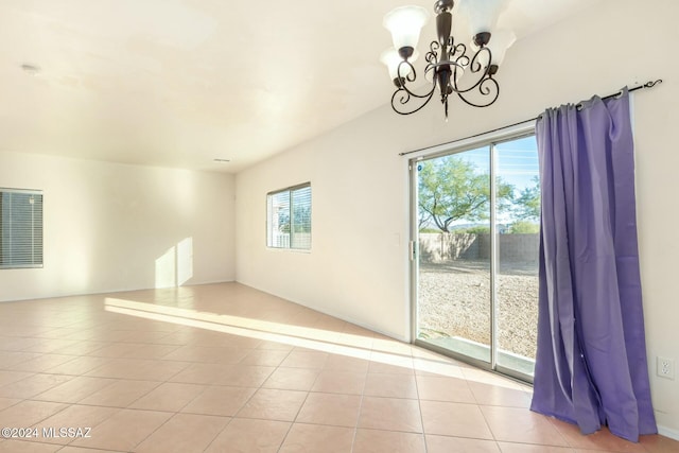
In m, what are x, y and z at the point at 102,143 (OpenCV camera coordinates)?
(-3.63, -1.27, 5.34)

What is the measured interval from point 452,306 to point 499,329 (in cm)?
51

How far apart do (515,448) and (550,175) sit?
1639 millimetres

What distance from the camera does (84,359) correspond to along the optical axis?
10.6 feet

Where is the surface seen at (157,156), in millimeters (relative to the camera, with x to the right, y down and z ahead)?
(-3254, -1252, 6234)

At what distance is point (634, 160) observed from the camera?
2018mm

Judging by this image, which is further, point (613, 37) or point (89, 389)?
point (89, 389)

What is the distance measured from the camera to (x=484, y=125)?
9.48 feet

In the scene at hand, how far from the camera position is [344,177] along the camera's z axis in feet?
15.0

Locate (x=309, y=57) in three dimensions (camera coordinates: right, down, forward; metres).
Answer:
(-0.25, -1.37, 2.84)

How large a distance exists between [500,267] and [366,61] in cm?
203

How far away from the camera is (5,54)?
2717 millimetres

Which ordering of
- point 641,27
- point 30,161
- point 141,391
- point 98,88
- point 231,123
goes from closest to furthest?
point 641,27
point 141,391
point 98,88
point 231,123
point 30,161

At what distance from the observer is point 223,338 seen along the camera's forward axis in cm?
384

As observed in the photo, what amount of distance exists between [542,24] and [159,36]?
8.88 ft

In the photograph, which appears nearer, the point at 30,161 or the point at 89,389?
the point at 89,389

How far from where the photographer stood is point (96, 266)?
6617 mm

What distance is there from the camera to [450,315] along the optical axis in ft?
11.0

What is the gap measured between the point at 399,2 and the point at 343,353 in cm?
291

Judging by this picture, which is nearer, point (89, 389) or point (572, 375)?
point (572, 375)

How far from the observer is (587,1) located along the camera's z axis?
2193 mm

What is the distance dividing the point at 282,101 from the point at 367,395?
2.95 metres

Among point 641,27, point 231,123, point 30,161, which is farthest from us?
point 30,161
